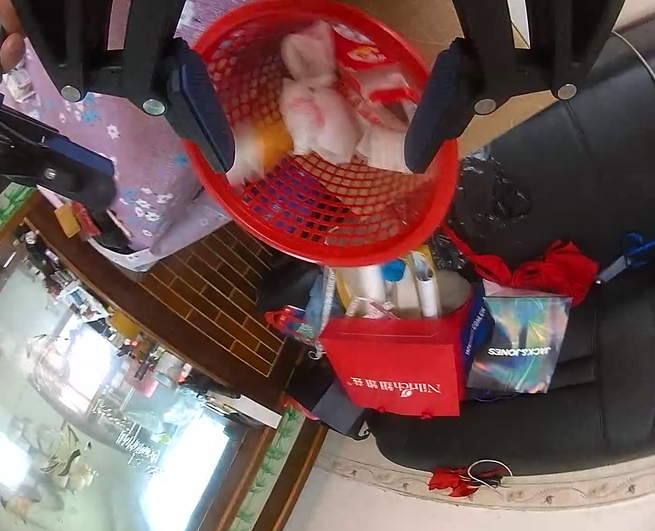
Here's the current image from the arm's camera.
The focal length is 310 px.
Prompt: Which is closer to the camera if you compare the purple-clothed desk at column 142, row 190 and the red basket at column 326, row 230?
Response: The red basket

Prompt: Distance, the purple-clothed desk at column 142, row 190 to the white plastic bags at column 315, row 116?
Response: About 295 mm

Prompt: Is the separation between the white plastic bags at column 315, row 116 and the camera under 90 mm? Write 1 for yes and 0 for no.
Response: 0

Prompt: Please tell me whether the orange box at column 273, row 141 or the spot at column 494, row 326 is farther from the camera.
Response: The spot at column 494, row 326

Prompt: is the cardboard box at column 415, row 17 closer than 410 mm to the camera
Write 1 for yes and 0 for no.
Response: 1

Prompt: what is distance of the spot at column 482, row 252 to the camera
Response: About 640 mm

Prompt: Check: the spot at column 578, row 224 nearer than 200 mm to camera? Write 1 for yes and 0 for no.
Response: 0

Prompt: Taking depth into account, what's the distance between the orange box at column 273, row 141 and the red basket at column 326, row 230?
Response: About 89 mm

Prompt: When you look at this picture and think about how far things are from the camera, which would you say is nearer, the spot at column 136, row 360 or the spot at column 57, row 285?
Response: The spot at column 57, row 285

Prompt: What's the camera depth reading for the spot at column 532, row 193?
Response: About 479 mm

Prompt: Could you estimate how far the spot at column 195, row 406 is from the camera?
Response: About 1061 mm

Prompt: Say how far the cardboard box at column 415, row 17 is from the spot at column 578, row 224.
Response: About 539 mm

